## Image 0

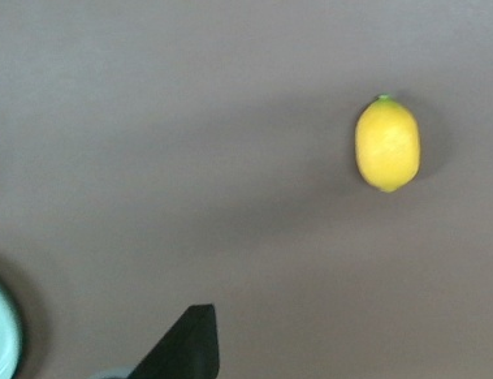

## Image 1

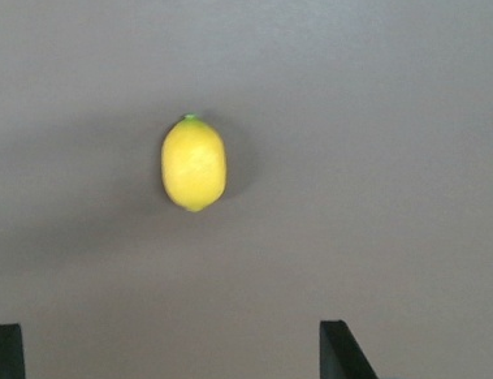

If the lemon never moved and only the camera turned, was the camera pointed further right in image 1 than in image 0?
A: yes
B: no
A
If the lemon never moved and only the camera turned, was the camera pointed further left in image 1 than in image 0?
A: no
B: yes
A
